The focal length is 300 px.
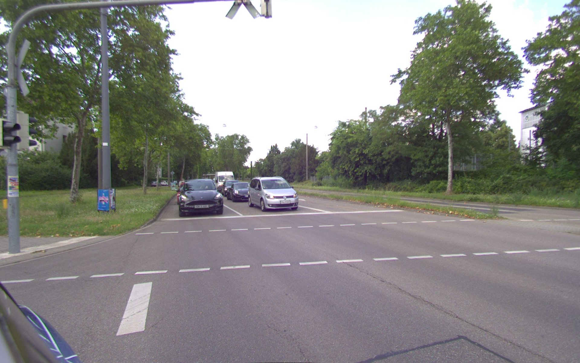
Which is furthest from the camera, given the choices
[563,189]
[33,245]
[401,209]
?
[563,189]

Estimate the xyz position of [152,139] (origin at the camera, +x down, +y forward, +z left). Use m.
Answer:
(-4.37, 32.87, 14.52)

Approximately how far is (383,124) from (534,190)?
13.5 metres

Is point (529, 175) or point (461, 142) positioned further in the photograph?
point (461, 142)

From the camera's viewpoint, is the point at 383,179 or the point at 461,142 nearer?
the point at 461,142

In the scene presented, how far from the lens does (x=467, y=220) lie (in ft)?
32.7

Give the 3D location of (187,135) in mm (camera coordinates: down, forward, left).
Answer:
(-6320, 43313, 14134)

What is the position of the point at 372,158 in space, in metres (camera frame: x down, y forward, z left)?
(-2.35, 33.53, -9.72)

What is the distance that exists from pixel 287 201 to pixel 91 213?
900cm

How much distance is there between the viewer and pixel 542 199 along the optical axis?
16701 millimetres

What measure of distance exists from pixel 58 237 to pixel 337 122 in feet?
108

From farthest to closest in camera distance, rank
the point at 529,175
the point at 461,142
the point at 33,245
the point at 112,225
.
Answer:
the point at 461,142
the point at 529,175
the point at 112,225
the point at 33,245

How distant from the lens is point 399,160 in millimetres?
34855

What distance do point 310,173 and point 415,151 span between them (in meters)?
39.1

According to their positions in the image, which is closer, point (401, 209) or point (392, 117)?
point (401, 209)

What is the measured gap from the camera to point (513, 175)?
937 inches

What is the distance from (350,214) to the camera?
12752 mm

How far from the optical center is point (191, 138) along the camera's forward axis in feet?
141

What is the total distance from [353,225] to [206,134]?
39481 millimetres

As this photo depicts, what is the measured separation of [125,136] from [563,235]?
89.6 feet

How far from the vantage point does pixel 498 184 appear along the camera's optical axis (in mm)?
23880

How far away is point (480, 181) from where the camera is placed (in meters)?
25.6

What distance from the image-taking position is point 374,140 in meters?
31.7
